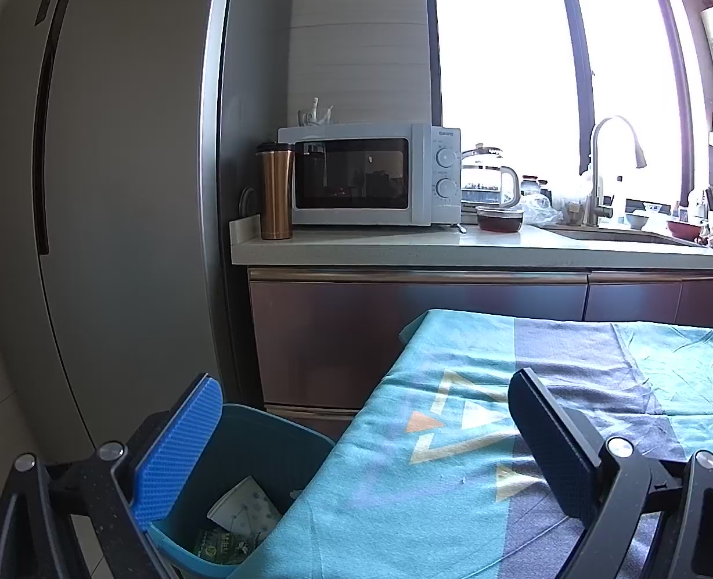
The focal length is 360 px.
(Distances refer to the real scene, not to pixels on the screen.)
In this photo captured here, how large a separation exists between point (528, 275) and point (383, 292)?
0.293 metres

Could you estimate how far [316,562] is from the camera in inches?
6.20

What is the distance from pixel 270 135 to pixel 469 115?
762mm

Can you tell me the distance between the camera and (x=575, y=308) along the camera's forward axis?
2.182ft

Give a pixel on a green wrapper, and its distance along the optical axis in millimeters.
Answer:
(223, 545), 295 millimeters

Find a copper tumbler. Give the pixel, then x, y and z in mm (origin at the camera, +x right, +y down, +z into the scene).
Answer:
(276, 190), at (-164, -201, 701)

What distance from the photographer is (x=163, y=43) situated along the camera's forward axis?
0.482m

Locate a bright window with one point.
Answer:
(536,42)

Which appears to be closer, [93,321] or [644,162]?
[93,321]

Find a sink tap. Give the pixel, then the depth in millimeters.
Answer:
[594,172], 1030 millimeters

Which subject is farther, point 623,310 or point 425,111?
point 425,111

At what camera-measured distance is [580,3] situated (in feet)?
3.272

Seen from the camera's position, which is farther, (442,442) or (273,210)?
(273,210)

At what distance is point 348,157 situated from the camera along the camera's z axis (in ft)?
2.632

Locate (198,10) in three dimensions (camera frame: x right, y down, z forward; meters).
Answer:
(-0.298, -0.509, 0.463)

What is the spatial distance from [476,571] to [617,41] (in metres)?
1.972

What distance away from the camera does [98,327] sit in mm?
659

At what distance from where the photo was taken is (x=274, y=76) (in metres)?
0.918

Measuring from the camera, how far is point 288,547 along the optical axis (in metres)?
0.166

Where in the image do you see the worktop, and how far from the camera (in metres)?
[623,362], 0.345 metres

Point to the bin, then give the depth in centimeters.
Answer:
[269, 437], 37.1 centimeters

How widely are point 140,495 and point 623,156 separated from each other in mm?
1495

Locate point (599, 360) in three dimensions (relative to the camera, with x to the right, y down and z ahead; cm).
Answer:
(29.8, 9.1, 36.1)
